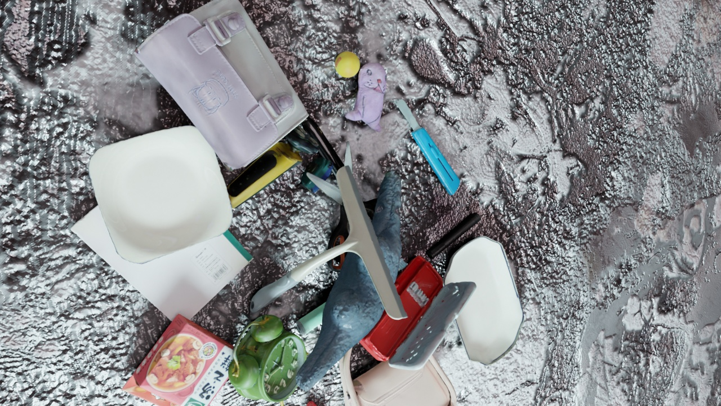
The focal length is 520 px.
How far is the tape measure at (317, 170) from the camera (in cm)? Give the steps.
Edges: (327, 159), (305, 188)
Actual size parallel to the image plane: about 5.6 cm
Apparent size = sqrt((327 - 305)^2 + (188 - 159)^2) = 36 px
Depth = focal length * actual size / apparent size = 520 * 5.6 / 36 = 80.9 cm
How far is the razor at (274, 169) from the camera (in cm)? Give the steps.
Edges: (228, 193), (310, 137)
Actual size parallel to the image plane: about 14.8 cm
Apparent size = sqrt((310 - 228)^2 + (193 - 137)^2) = 99 px
Depth = focal length * actual size / apparent size = 520 * 14.8 / 99 = 77.7 cm
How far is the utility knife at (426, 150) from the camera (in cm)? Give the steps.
Edges: (394, 99), (456, 191)
Actual size parallel to the image plane: about 19.9 cm
Apparent size = sqrt((456 - 394)^2 + (191 - 99)^2) = 111 px
Depth = focal length * actual size / apparent size = 520 * 19.9 / 111 = 93.2 cm
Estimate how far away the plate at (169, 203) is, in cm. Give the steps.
Edges: (97, 207), (219, 166)
Actual size parallel to the image plane: about 17.5 cm
Apparent size = sqrt((219 - 97)^2 + (207 - 166)^2) = 129 px
Depth = focal length * actual size / apparent size = 520 * 17.5 / 129 = 70.5 cm
